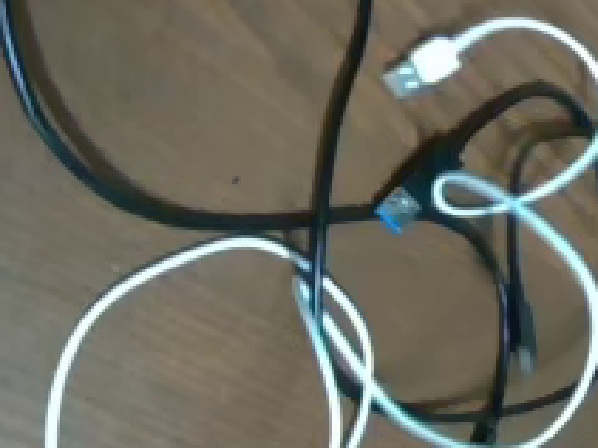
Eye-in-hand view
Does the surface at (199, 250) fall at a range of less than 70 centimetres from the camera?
Yes

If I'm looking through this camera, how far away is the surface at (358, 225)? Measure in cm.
Approximately 35.0 centimetres

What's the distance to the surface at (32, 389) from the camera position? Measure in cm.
Approximately 30.2 centimetres

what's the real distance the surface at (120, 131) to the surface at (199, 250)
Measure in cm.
Approximately 4.6 centimetres

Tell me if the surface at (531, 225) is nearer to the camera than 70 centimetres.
Yes

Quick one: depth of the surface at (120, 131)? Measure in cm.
Approximately 30.3 centimetres

